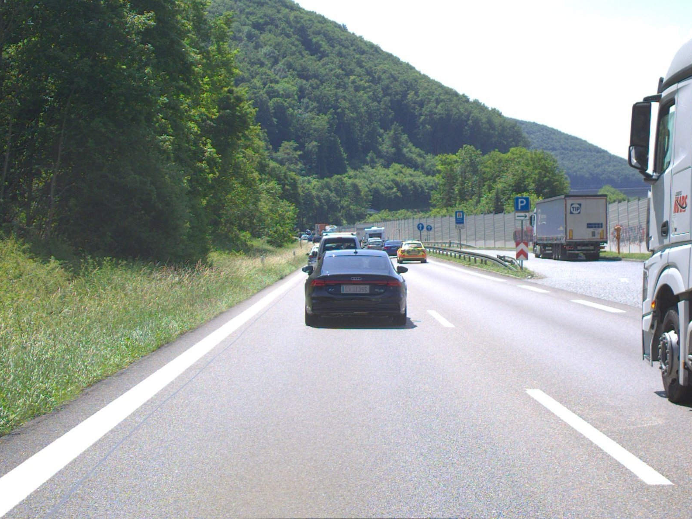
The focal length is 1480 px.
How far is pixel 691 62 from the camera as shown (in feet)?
44.0

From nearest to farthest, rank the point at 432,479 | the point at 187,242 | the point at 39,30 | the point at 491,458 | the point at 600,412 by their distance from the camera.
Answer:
the point at 432,479 < the point at 491,458 < the point at 600,412 < the point at 39,30 < the point at 187,242

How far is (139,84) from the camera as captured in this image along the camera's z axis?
46.8m

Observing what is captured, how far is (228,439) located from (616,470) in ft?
10.4

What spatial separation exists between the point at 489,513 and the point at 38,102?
4147 cm

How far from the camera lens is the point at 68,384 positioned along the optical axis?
1461 centimetres

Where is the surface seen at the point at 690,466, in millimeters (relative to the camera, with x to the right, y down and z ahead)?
(2394, 1433, 10303)

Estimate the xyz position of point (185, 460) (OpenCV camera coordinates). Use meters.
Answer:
(-1.13, 1.40, 10.44)

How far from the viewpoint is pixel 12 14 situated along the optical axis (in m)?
45.7

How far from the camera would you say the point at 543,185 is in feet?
203

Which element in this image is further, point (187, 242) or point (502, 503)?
point (187, 242)

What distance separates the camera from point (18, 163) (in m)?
45.8

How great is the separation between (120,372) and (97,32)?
30.6 metres

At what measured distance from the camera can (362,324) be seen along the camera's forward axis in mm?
27590

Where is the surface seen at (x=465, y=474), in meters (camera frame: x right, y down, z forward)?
(0.79, 1.41, 9.81)

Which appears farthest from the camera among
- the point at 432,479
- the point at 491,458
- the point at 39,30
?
the point at 39,30

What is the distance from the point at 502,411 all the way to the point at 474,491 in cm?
447

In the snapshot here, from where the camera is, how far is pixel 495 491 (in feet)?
29.9

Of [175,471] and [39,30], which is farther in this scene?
[39,30]

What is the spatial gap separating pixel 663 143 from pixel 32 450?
7086 mm

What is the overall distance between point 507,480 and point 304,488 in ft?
4.46

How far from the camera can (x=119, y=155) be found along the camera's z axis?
46597mm

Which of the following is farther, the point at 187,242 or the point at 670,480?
the point at 187,242
